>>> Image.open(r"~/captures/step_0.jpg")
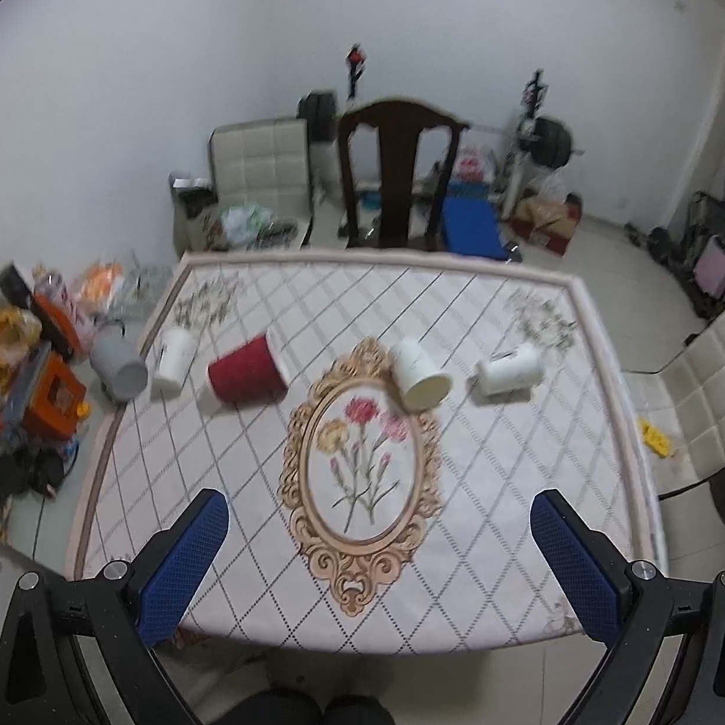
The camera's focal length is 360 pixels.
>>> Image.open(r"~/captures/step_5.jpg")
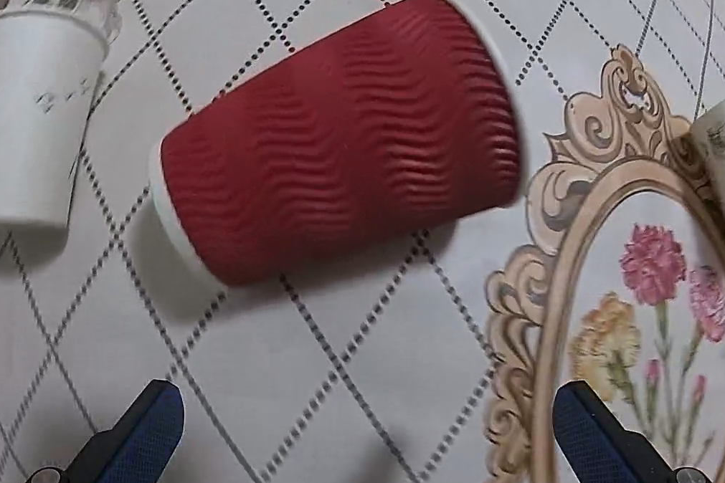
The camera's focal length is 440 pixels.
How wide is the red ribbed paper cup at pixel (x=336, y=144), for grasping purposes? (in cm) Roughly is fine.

7 cm

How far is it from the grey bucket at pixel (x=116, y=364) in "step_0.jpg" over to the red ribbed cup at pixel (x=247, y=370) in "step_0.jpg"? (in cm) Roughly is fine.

23 cm

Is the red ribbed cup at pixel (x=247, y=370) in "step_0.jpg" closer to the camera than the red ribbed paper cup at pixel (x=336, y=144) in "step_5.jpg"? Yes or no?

no

